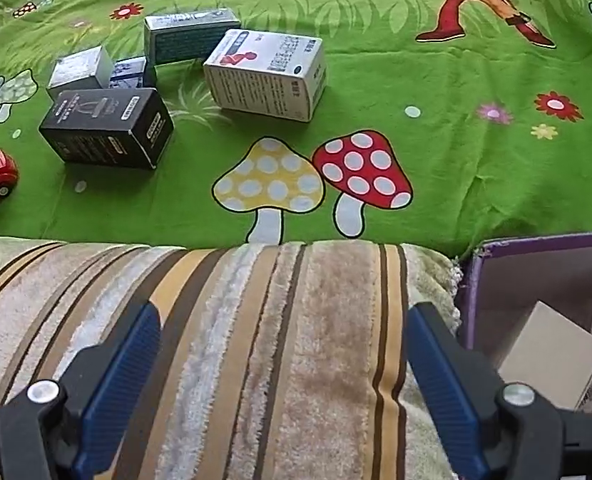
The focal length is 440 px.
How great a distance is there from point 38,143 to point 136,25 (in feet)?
0.503

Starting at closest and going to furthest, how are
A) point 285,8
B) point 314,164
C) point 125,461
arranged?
point 125,461
point 314,164
point 285,8

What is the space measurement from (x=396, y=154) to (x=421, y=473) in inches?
7.14

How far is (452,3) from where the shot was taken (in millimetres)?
318

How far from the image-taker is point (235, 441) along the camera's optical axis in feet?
0.398

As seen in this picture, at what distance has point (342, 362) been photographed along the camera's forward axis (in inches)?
5.65

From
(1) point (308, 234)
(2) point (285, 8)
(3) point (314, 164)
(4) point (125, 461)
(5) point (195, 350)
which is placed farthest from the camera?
(2) point (285, 8)

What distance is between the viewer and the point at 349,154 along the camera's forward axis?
0.258m

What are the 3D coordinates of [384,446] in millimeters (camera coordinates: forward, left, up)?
(131, -29, -68)

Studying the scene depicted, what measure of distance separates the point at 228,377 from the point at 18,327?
8.6cm

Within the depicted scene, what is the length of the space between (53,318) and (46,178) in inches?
7.01

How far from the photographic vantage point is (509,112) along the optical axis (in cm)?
25.5

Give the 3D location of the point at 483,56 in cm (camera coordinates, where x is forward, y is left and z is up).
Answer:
(28.5, -14.1, 13.3)

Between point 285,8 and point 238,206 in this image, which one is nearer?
point 238,206

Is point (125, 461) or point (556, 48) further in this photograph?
point (556, 48)

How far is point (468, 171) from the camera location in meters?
0.239

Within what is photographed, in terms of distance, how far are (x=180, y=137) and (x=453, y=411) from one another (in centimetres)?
25.3

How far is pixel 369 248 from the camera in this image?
0.200 metres

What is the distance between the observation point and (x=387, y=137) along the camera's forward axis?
26.1cm

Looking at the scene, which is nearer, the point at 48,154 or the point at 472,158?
the point at 472,158

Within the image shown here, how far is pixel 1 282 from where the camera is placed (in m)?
0.168

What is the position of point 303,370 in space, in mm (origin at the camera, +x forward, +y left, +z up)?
(139, -3, -43)

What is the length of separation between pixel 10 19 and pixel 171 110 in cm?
36.6
